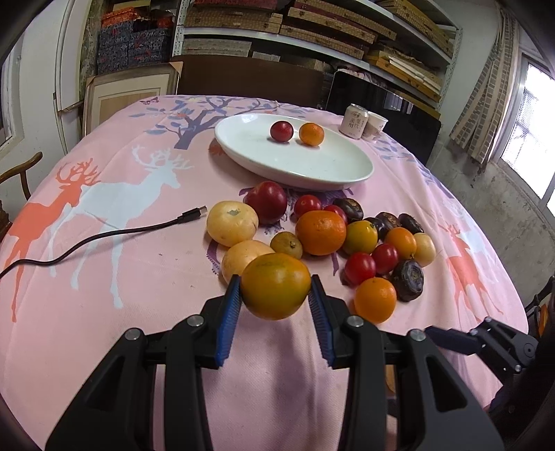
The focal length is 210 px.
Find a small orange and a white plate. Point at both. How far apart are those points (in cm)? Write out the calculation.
Small orange: at (321, 230), depth ≈ 17.5 cm
White plate: at (334, 165), depth ≈ 33.6 cm
Offset across the image ≈ 12.4 cm
Depth offset = 33.6 - 17.5 = 16.1 cm
Total distance = √(offset across the image² + depth offset²) = √(12.4² + 16.1²) = 20.3 cm
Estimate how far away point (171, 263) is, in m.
0.157
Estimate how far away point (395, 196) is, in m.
0.328
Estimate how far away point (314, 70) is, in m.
0.981
